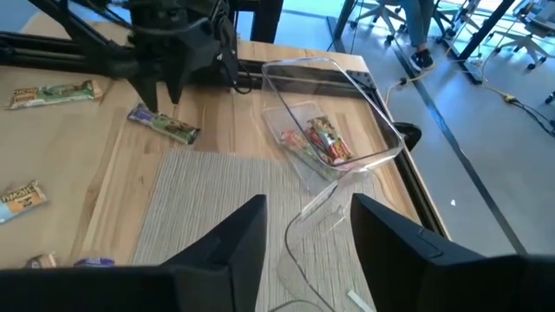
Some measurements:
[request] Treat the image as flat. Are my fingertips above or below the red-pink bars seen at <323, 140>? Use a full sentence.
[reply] The fingertips appear below the red-pink bars seen at <323, 140> in the image.
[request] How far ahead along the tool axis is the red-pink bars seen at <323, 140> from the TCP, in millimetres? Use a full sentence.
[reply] Along the gripper's pointing direction, the red-pink bars seen at <323, 140> lies ahead of the fingertips by 377 mm.
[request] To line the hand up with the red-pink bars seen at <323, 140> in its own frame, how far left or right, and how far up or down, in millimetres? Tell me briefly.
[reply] Move 60 mm right and 91 mm down.
